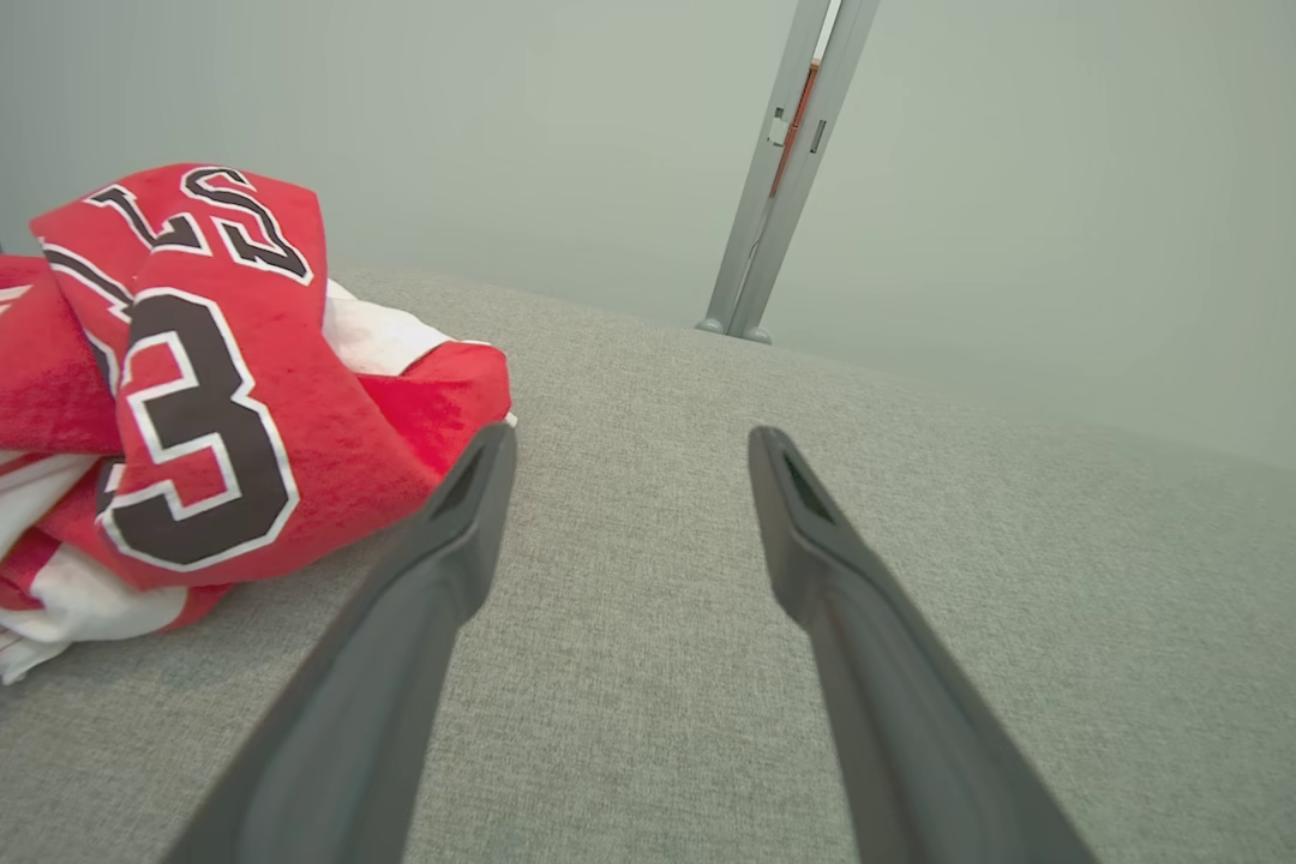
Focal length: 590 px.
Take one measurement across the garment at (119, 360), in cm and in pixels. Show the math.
True span ≈ 13.8 cm
Endpoints: (75, 202), (193, 619)
Span in pixels = √((193 − 75)² + (619 − 202)²) = 433 px
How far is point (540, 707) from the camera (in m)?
0.192
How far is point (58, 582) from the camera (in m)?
0.158
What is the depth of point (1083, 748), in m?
0.214
